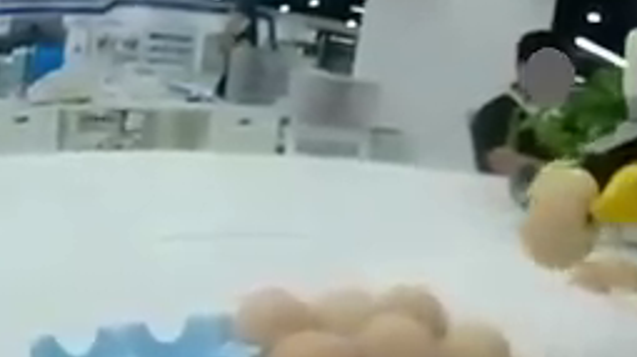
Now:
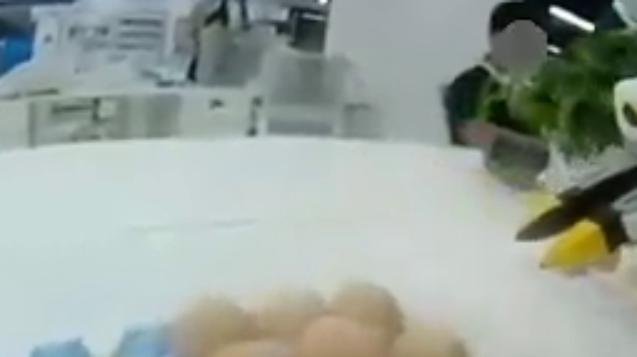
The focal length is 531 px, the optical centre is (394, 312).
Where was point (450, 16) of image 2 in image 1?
[478, 43]
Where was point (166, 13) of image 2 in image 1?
[195, 30]
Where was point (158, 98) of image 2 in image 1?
[186, 113]
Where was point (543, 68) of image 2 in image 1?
[569, 98]
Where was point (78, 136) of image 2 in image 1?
[105, 145]
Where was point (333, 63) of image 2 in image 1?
[361, 86]
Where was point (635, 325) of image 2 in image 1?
out of view
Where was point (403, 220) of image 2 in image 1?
[435, 240]
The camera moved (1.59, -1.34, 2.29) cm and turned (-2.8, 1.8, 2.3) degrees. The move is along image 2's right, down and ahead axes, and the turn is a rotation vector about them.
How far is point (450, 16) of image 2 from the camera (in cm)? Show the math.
In image 1: (478, 43)
Lens distortion: too large to triangulate
Estimated depth ~ 316.1 cm
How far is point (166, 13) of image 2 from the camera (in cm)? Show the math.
In image 1: (195, 30)
Lens distortion: too large to triangulate
Estimated depth ~ 379.2 cm
